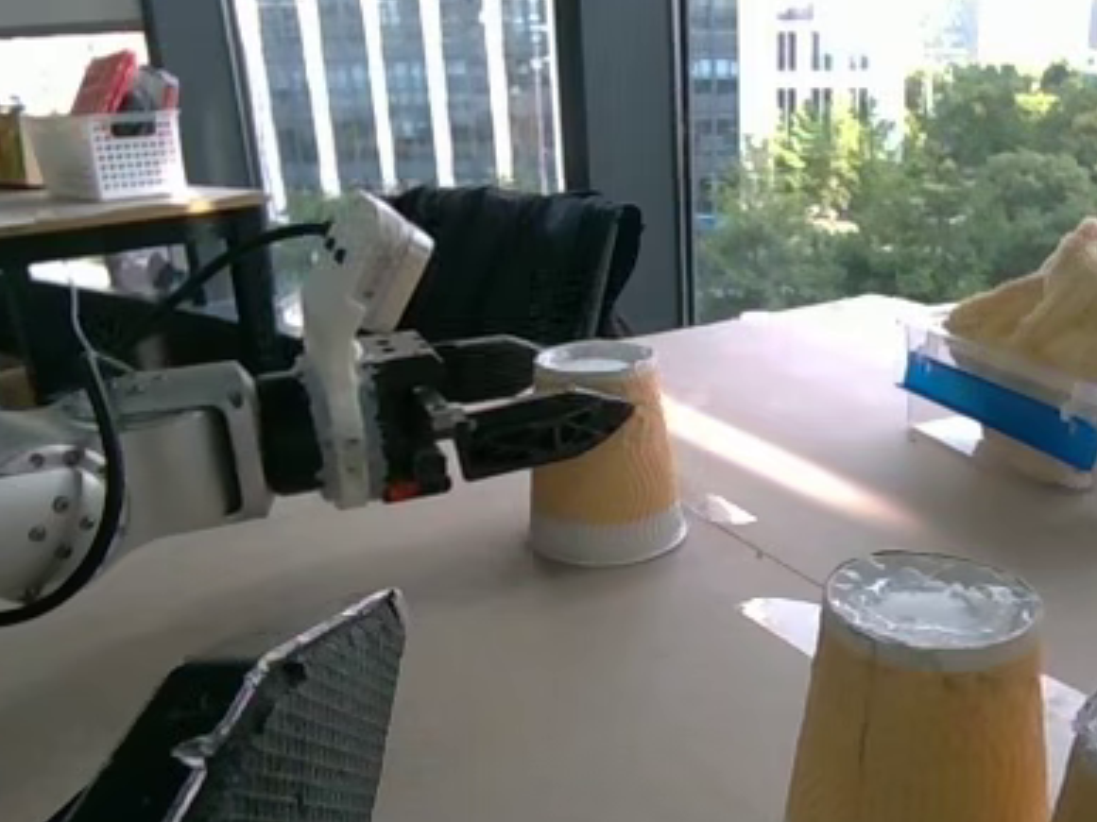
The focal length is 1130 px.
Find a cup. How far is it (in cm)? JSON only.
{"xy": [917, 795], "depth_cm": 26.2}
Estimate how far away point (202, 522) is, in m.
0.408
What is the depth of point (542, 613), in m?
0.456
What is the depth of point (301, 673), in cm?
8.2
